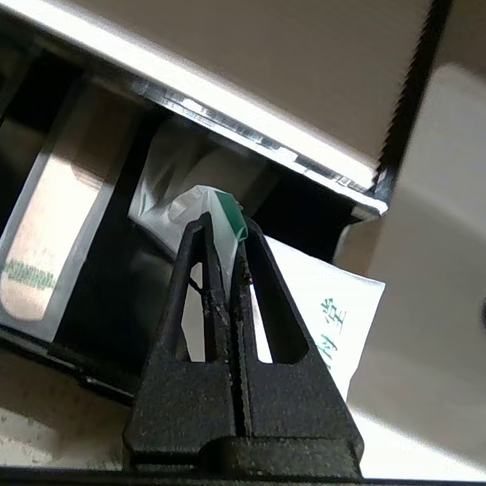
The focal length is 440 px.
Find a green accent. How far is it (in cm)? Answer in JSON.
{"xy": [20, 272], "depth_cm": 19.5}
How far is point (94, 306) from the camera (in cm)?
20.1
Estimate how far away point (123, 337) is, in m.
0.204
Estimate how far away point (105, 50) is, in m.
0.174
